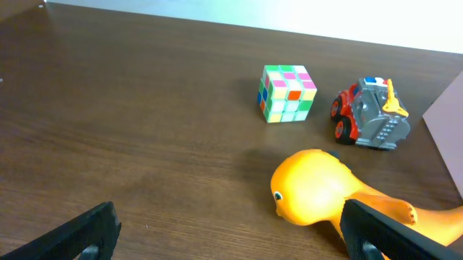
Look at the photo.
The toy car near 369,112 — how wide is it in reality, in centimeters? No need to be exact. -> I'd estimate 9 centimeters.
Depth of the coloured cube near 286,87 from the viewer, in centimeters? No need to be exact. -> It's 29 centimeters away.
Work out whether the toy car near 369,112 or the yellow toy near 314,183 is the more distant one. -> The toy car is more distant.
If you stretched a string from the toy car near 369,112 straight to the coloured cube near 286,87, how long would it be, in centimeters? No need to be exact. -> I get 10 centimeters.
